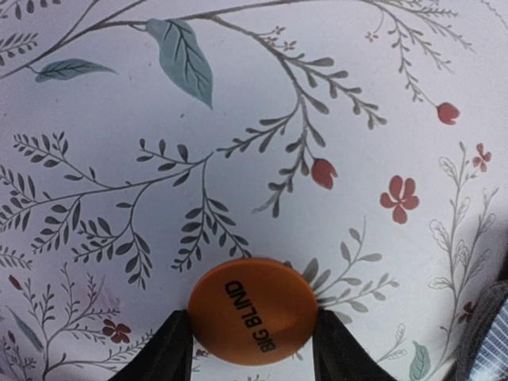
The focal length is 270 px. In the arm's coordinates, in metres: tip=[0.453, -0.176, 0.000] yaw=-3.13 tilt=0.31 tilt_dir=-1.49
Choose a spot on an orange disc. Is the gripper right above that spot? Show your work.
Orange disc: at (252, 309)
Spot straight below the gripper: (252, 323)
Error right in the image: about 0.000 m
Error up in the image: about 0.009 m
Image right, in the arm's axes = (cos(yaw), sin(yaw)) = (cos(-3.13), sin(-3.13)) = (-1.000, -0.012)
Image up, in the arm's axes = (-sin(yaw), cos(yaw)) = (0.012, -1.000)
Move = error right * image right + error up * image up = 0.000 * (-1.000, -0.012) + 0.009 * (0.012, -1.000) = (0.000, -0.009) m
Target = tip + move = (0.453, -0.176) + (0.000, -0.009) = (0.453, -0.185) m
Length of the move = sqrt(0.000^2 + (-0.009)^2) = 0.009 m
Lined up (within 0.02 m)? 0.009 < 0.02, so yes
